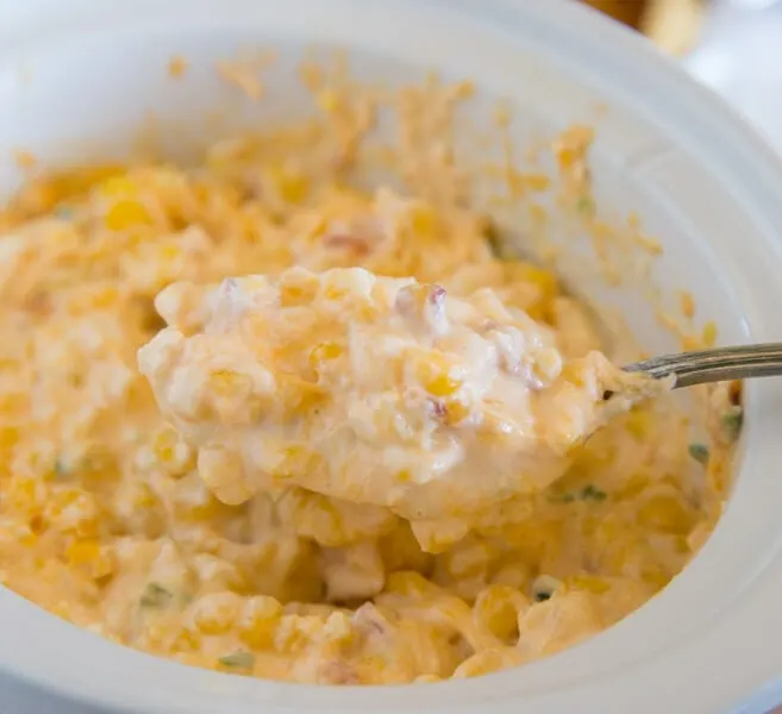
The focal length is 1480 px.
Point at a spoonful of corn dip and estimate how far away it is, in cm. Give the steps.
Pixel: (375, 393)
Opposite edges: (139, 364), (661, 389)
Size in the image = √((661 - 139)² + (389 - 364)²) = 523 px
Real size ≈ 7.5 cm
Depth = focal length · real size / size in the image = 1480 · 7.5 / 523 = 21.2 cm
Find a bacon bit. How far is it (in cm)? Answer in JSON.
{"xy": [348, 243], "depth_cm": 26.5}
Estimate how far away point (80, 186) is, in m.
0.279
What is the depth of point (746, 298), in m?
0.224
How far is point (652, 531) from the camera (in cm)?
23.0
